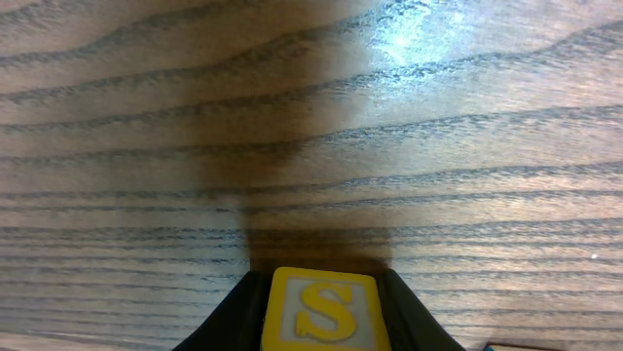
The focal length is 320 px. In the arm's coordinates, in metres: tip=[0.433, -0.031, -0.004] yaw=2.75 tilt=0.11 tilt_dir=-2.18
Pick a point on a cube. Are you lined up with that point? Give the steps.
Cube: at (323, 311)
Spot straight below the gripper: (309, 282)
Offset right in the picture ≈ 0.003 m
Offset up in the picture ≈ 0.008 m, after correcting for the viewing angle (in raw pixels, the point is below the landing spot)
Picture right, in the arm's axes = (cos(yaw), sin(yaw)) = (cos(2.75), sin(2.75)) = (-0.924, 0.382)
Picture up, in the arm's axes = (-sin(yaw), cos(yaw)) = (-0.382, -0.924)
Move = offset right × picture right + offset up × picture up = 0.003 × (-0.924, 0.382) + 0.008 × (-0.382, -0.924) = (-0.006, -0.006) m
Target = tip + move = (0.433, -0.031) + (-0.006, -0.006) = (0.427, -0.037) m
Length of the move = √((-0.006)² + (-0.006)²) = 0.008 m
Lined up (within 0.02 m)? 0.008 < 0.02, so yes
